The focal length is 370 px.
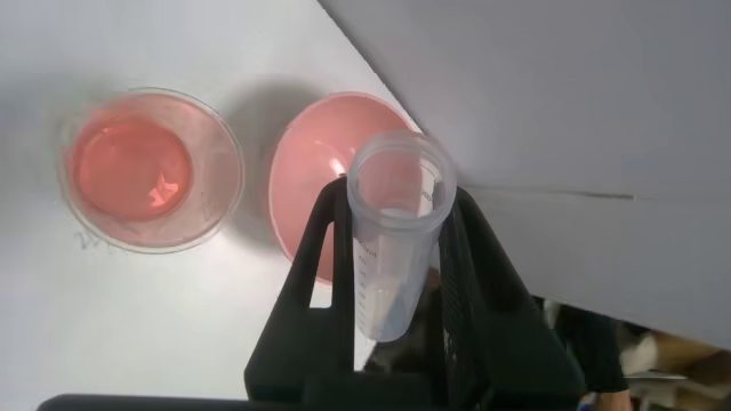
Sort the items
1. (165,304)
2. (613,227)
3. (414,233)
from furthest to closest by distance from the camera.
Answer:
(613,227), (165,304), (414,233)

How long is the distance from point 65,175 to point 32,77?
60mm

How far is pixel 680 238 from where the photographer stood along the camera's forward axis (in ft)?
1.16

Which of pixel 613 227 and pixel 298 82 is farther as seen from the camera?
pixel 613 227

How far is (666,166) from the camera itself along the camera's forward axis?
29.2cm

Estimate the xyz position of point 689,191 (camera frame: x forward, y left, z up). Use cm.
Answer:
(30.2, -26.9, 1.5)

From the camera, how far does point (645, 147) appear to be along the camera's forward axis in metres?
0.29

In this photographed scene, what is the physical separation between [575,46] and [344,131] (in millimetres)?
180

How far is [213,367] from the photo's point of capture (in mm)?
303

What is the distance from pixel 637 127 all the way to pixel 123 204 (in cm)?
37.6

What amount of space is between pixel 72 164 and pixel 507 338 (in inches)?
10.83

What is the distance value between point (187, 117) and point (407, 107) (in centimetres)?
22.5

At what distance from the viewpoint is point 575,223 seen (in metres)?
0.43

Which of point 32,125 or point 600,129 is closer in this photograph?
point 32,125

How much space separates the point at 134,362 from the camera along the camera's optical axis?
26.7 cm

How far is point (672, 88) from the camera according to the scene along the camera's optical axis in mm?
238

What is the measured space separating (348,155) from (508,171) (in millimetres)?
188

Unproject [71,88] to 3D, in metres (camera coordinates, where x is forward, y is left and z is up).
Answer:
(0.233, 0.185, 0.077)

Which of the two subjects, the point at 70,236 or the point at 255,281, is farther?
the point at 255,281

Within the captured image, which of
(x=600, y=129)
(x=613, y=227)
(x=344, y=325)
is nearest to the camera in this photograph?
(x=344, y=325)

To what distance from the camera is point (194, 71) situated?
0.28m

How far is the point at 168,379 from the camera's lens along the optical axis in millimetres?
283

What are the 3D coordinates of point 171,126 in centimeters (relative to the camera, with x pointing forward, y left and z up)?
(26.8, 13.9, 6.1)
